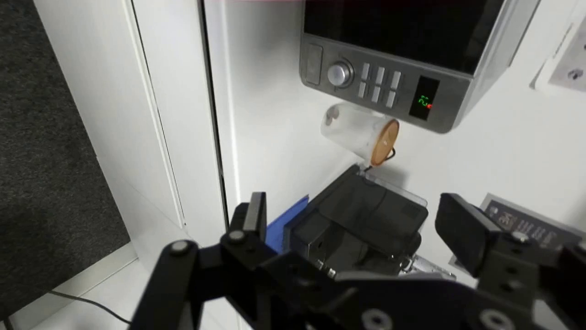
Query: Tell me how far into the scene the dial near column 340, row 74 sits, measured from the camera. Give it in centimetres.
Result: ~46.5 centimetres
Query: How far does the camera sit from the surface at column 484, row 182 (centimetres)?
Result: ~88.3 centimetres
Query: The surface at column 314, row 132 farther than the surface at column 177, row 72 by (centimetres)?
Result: ~14.5 centimetres
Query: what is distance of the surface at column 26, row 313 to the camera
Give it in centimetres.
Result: ~142.2 centimetres
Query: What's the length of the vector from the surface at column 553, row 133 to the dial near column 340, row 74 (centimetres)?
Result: ~55.7 centimetres
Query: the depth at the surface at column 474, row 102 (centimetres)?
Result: ~41.2 centimetres
